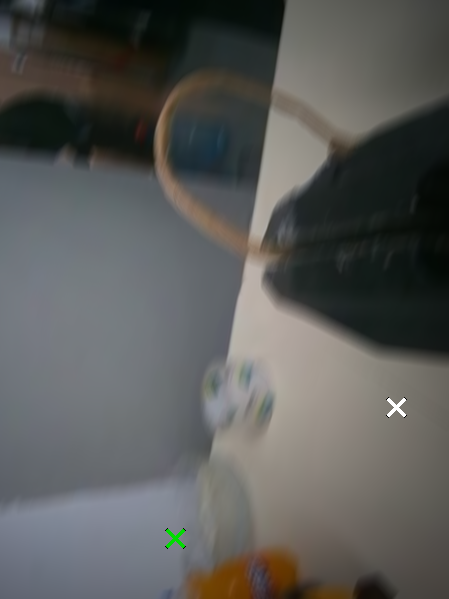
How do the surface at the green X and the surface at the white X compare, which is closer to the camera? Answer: the surface at the white X
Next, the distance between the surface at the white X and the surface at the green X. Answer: 46.5 centimeters or so.
